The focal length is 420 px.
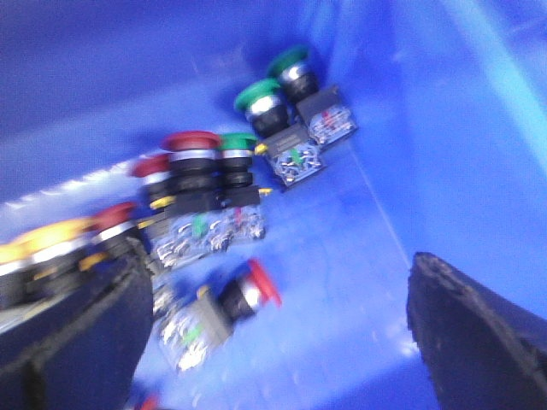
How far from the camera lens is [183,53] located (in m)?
0.284

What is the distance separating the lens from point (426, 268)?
9.7cm

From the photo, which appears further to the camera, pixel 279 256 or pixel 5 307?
pixel 279 256

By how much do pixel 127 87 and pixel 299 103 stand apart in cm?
12.2

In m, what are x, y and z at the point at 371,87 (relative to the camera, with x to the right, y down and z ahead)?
(0.064, -0.065, 0.277)

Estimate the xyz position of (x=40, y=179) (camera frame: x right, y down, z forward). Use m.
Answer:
(-0.164, -0.004, 0.296)

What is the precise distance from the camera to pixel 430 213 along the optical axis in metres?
0.270

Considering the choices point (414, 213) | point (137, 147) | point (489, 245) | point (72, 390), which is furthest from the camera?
point (137, 147)

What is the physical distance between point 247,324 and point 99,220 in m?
0.121

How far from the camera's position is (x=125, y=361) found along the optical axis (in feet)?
0.302

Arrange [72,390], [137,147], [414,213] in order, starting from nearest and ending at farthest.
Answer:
[72,390] → [414,213] → [137,147]

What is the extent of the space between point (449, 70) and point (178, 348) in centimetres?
22.0

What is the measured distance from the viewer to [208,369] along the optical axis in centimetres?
28.3

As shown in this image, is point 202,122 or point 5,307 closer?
point 5,307

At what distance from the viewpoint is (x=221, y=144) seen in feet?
0.934

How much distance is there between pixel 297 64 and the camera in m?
0.311

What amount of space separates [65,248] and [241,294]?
107 millimetres

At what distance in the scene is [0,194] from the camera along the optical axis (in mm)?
291

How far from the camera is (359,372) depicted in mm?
296

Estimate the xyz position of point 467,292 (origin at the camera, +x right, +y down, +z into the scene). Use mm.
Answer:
(37, 21, 82)

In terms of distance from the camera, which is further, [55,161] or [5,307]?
[55,161]

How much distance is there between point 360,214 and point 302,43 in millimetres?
137
